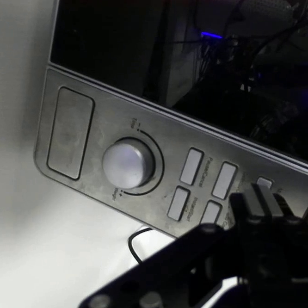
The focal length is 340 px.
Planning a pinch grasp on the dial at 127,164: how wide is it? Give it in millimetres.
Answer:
33
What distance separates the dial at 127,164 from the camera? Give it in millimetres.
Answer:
208
